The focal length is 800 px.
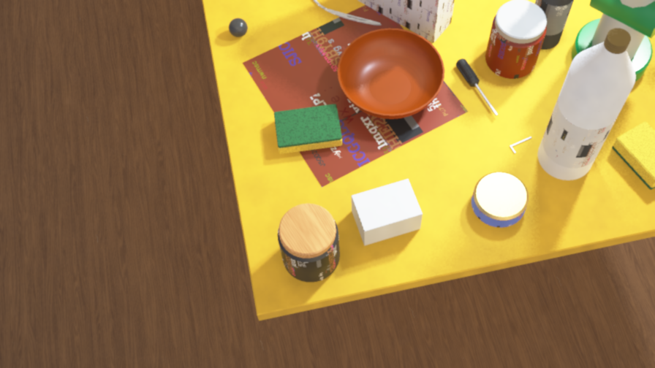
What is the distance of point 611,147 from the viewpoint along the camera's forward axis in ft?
4.286

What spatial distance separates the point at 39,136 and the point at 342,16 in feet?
4.091

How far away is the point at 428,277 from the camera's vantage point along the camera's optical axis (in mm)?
1214

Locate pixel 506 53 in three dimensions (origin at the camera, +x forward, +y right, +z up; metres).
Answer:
(1.316, 0.297, 0.216)

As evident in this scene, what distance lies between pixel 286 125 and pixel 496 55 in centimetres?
37.3

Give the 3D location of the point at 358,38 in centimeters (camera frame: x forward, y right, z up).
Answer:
(136.6, 5.3, 25.0)

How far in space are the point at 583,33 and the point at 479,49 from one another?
0.177 meters

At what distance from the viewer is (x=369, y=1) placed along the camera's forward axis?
1.450 meters

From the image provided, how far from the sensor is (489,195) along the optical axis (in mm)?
1235

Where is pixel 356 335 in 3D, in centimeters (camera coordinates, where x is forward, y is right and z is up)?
(201.2, 7.3, -38.4)

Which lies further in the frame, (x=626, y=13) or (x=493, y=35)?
(x=493, y=35)

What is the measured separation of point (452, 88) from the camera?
1373mm

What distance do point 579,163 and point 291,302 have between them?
49.3cm

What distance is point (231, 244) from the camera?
7.030ft

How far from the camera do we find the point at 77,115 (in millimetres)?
2358

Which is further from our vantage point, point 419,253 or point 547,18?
point 547,18

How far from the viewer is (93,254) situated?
2146 mm

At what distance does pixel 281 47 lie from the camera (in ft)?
4.683

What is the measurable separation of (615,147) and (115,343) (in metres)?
1.330

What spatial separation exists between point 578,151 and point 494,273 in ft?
3.021
